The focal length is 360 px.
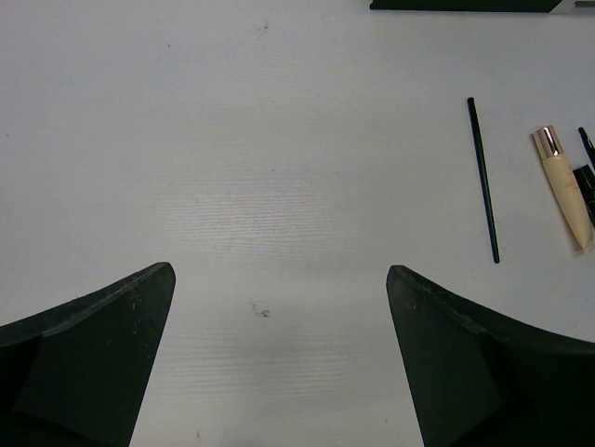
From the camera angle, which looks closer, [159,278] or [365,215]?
[159,278]

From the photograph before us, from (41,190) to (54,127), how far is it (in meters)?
0.060

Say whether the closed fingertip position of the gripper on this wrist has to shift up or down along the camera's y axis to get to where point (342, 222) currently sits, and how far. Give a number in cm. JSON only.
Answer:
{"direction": "up", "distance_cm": 2.4}

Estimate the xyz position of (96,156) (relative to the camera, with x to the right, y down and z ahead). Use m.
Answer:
(-0.181, -0.066, 0.330)

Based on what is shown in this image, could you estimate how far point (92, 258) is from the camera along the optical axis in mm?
320

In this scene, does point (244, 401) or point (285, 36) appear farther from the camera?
point (285, 36)

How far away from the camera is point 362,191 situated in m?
0.339

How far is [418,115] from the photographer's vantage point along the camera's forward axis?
0.351 m

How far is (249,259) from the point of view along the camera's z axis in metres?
0.327

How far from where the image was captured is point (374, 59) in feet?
1.164

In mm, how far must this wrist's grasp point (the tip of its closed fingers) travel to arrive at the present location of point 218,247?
188

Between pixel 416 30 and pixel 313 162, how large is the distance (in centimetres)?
17.3

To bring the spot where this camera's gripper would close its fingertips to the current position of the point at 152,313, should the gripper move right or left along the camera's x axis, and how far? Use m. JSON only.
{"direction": "left", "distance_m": 0.044}

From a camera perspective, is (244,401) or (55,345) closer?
(55,345)

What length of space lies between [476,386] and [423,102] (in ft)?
1.075

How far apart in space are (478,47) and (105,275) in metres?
0.419

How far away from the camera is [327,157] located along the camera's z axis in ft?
1.119

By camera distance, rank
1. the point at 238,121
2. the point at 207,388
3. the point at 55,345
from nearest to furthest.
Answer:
1. the point at 55,345
2. the point at 207,388
3. the point at 238,121

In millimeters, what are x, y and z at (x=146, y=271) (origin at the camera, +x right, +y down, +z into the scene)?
(-54, 15, 131)

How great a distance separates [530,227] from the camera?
34.4 centimetres

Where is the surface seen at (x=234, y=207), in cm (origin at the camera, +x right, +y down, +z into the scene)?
(-5.4, -2.0, 33.2)

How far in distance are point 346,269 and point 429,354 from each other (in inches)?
8.87

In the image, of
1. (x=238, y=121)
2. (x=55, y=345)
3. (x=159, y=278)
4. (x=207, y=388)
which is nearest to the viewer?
(x=55, y=345)

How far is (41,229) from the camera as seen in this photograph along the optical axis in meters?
0.320

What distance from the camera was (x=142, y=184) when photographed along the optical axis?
12.97 inches

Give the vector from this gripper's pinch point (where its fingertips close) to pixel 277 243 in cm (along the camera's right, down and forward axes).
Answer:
(-0.9, -0.4, 18.1)

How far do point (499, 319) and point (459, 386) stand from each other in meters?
0.019
